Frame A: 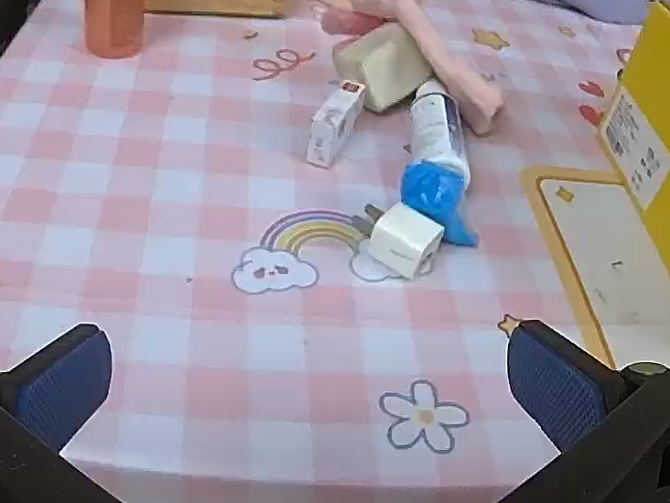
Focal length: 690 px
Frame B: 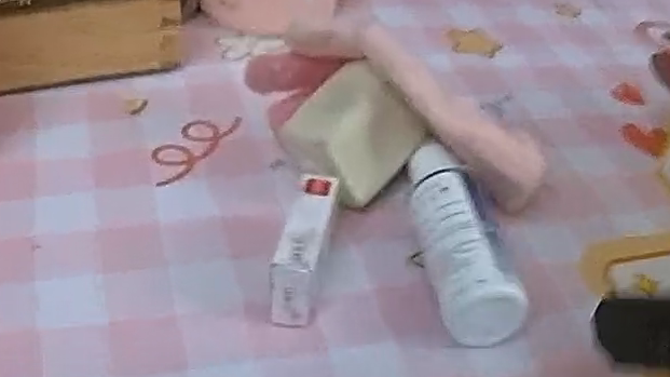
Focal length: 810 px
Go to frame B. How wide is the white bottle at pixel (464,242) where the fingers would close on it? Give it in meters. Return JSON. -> {"answer_m": 0.030}
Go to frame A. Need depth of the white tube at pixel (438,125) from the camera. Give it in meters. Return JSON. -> {"answer_m": 0.413}
